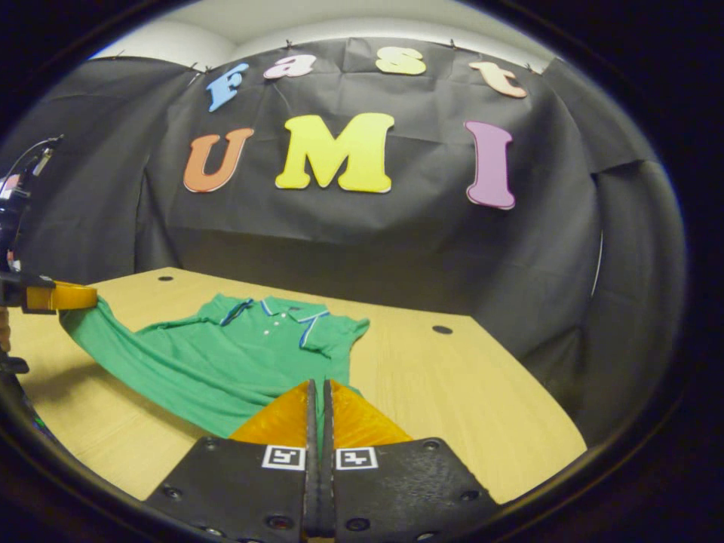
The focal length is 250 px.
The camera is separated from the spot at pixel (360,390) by 30.8 centimetres.
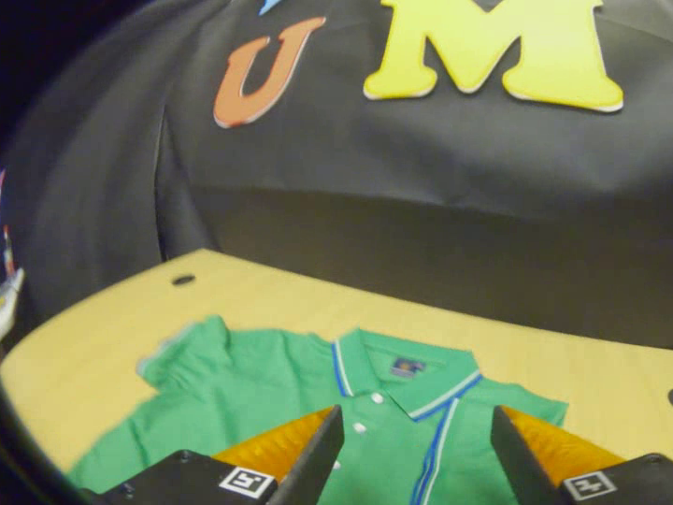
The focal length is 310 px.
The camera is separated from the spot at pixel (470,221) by 34.5 centimetres.
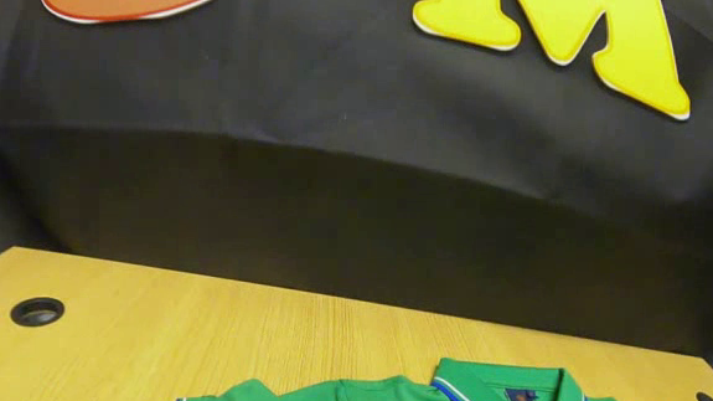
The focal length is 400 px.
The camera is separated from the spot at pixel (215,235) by 36.4 centimetres.
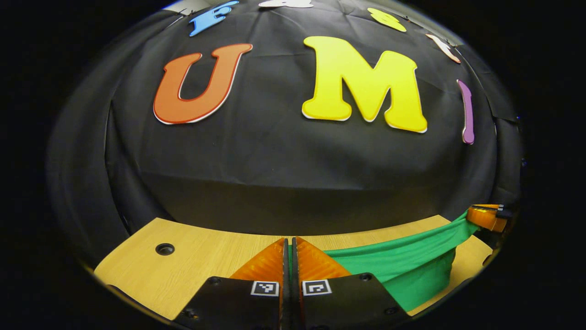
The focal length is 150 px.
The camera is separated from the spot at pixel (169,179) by 26.1 centimetres.
